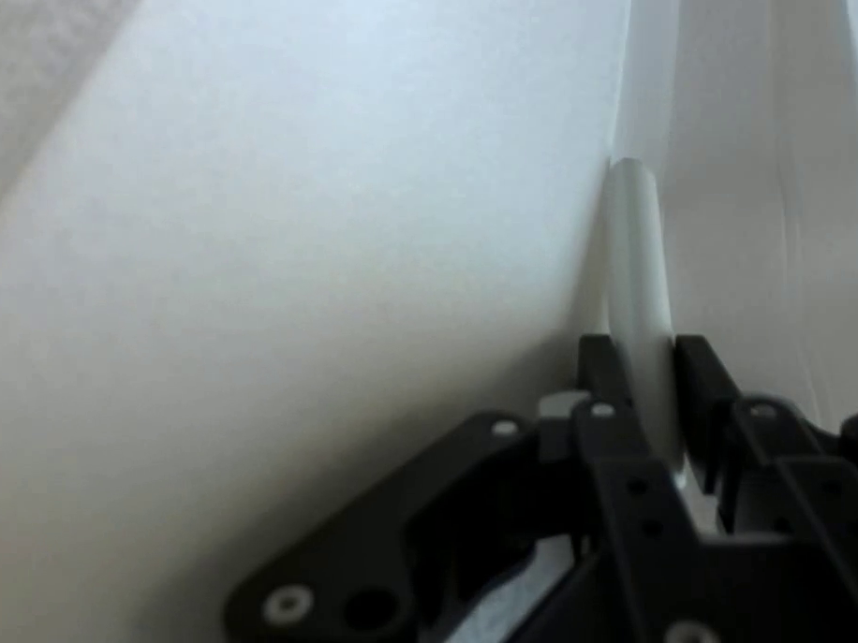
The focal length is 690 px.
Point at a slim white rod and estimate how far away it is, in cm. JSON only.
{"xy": [632, 240], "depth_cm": 17.4}
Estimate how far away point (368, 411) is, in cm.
12.5
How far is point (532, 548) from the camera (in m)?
0.125
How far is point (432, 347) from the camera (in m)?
0.137
